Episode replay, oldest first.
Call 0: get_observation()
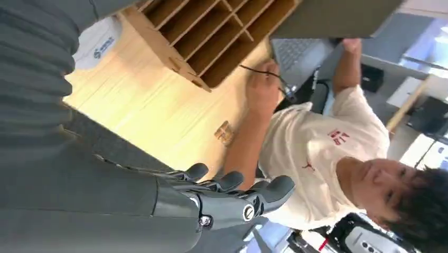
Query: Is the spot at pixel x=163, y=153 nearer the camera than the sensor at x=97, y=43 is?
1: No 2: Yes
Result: 1
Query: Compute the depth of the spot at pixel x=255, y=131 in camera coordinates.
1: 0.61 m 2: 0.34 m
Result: 1
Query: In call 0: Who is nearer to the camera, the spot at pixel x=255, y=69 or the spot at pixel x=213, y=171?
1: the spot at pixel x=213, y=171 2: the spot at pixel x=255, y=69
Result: 2
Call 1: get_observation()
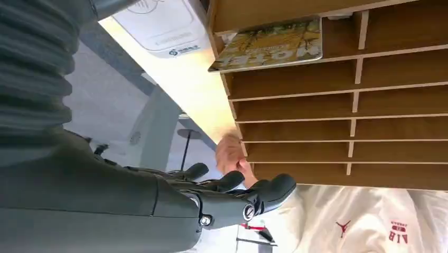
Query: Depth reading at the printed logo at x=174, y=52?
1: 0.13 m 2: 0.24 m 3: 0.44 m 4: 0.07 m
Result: 2
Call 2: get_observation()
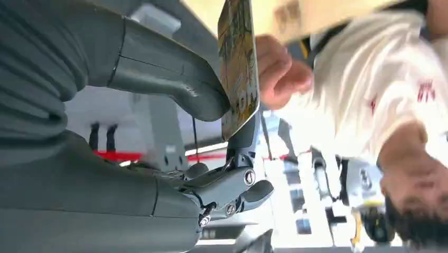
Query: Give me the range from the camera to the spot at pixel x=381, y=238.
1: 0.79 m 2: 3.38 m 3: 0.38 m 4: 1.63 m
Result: 4
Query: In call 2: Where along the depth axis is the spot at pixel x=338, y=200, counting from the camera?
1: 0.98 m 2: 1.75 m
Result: 2
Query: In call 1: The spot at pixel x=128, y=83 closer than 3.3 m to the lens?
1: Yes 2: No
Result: 1
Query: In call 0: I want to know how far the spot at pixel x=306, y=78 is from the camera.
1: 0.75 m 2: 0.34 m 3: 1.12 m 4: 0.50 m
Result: 1
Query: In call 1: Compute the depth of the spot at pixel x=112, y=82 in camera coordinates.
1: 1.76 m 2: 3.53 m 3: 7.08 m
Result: 1
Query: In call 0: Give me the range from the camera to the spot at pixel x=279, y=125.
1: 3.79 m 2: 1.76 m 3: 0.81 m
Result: 3
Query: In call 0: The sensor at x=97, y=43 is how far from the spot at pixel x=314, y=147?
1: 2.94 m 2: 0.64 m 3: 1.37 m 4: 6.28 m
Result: 2
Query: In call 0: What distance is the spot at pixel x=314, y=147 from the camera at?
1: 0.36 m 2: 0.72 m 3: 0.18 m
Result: 2
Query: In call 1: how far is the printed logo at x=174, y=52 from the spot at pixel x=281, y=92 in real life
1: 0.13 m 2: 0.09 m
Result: 1
